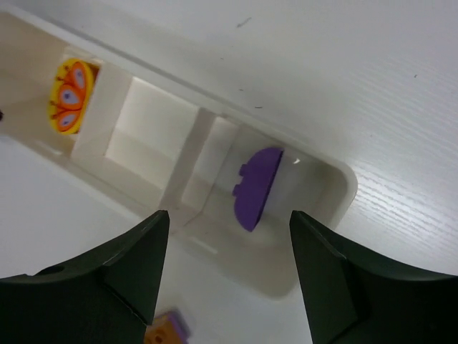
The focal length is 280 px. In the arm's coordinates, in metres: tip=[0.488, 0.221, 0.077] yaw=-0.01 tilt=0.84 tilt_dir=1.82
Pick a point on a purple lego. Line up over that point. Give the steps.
Purple lego: pixel (258, 172)
Spot straight below the gripper: (249, 203)
Error right in the image ~ 0.007 m
Error up in the image ~ 0.021 m
Image right, in the arm's axes = (cos(yaw), sin(yaw)) = (cos(-0.01), sin(-0.01)) = (1.000, -0.010)
Image up, in the arm's axes = (-sin(yaw), cos(yaw)) = (0.010, 1.000)
Move = error right * image right + error up * image up = 0.007 * (1.000, -0.010) + 0.021 * (0.010, 1.000) = (0.007, 0.021) m
Target = tip + move = (0.488, 0.221) + (0.007, 0.021) = (0.495, 0.242) m
Length of the move = sqrt(0.007**2 + 0.021**2) = 0.022 m
Lined up already (within 0.02 m)? 0.022 >= 0.02, so no
